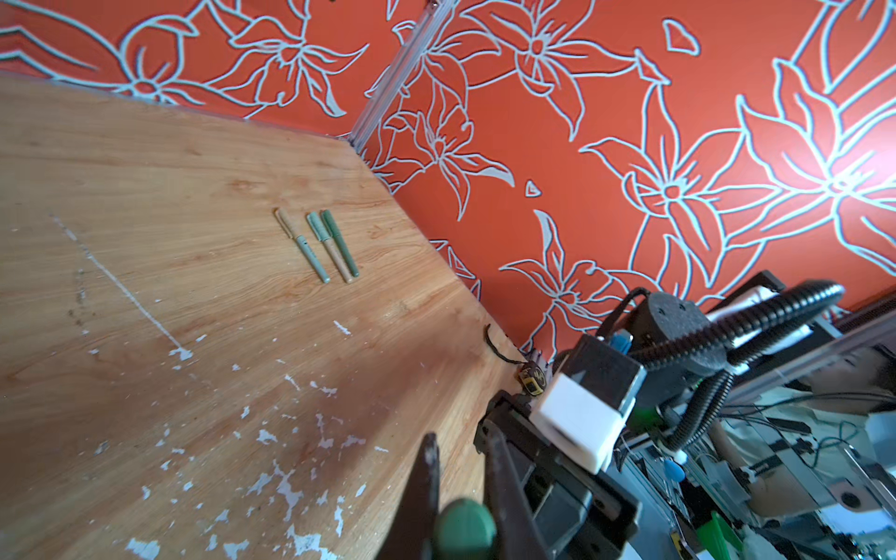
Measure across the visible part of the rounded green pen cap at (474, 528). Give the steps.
True size ~ 1.2 cm
Edges: (435, 528), (496, 528)
Apparent size = 496 - 435 = 61 px
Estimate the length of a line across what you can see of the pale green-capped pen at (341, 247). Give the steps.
True size ~ 13.3 cm
Edges: (324, 210), (356, 277)
Apparent size = sqrt((356 - 324)**2 + (277 - 210)**2) = 74 px
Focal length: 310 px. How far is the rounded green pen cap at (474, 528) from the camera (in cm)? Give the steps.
Distance = focal length * true size / apparent size = 310 * 1.2 / 61 = 6.1 cm
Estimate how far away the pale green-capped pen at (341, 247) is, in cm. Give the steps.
Distance = focal length * true size / apparent size = 310 * 13.3 / 74 = 55.7 cm
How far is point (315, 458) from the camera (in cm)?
31.6
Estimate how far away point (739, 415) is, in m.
0.66
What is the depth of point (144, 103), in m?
0.44
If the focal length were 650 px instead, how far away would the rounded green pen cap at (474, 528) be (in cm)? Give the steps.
Distance = focal length * true size / apparent size = 650 * 1.2 / 61 = 12.8 cm
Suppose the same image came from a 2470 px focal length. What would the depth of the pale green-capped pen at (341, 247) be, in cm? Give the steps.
Distance = focal length * true size / apparent size = 2470 * 13.3 / 74 = 443.9 cm
